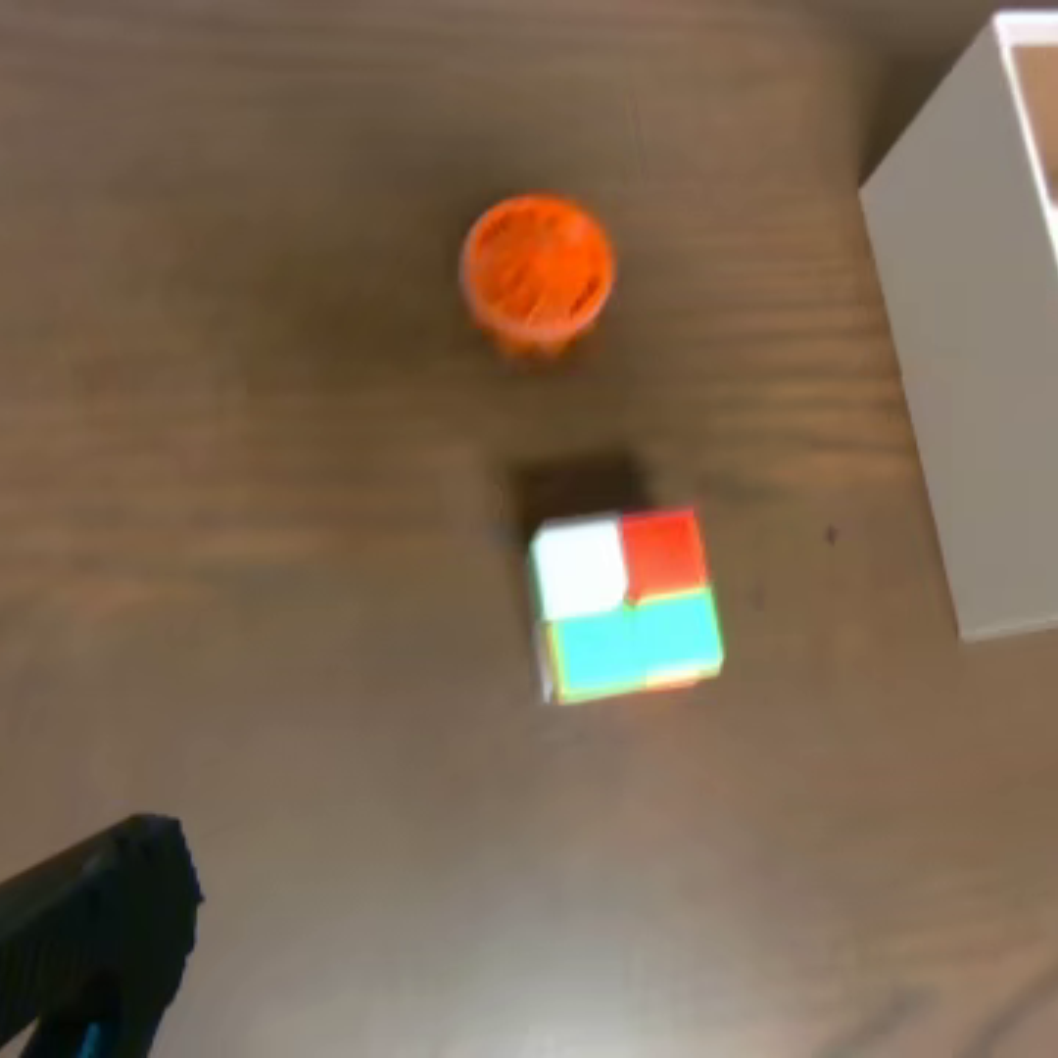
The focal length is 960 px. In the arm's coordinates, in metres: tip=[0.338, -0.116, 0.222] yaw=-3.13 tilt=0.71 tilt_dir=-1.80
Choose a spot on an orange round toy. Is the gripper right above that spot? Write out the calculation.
Orange round toy: at (536, 263)
Going straight down, the gripper lands at: (483, 791)
Offset right in the image ≈ 0.009 m
Offset up in the image ≈ 0.178 m
Image right, in the arm's axes = (cos(yaw), sin(yaw)) = (cos(-3.13), sin(-3.13)) = (-1.000, -0.012)
Image up, in the arm's axes = (-sin(yaw), cos(yaw)) = (0.012, -1.000)
Move = offset right * image right + offset up * image up = 0.009 * (-1.000, -0.012) + 0.178 * (0.012, -1.000) = (-0.007, -0.178) m
Target = tip + move = (0.338, -0.116) + (-0.007, -0.178) = (0.331, -0.294) m
Distance to move = sqrt((-0.007)^2 + (-0.178)^2) = 0.178 m
Lined up (within 0.02 m)? 0.178 >= 0.02, so no
